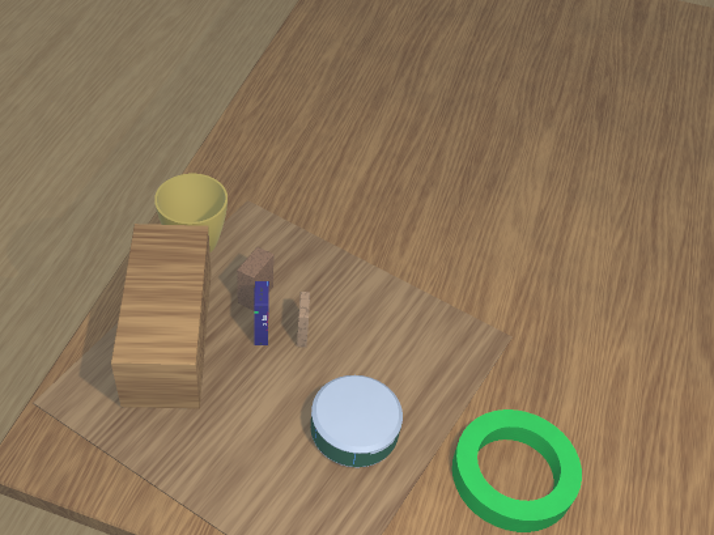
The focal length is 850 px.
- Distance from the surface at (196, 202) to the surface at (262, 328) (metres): 0.19
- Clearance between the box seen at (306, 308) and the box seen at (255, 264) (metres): 0.05
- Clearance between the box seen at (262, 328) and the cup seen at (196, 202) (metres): 0.10
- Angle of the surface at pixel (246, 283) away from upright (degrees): 0
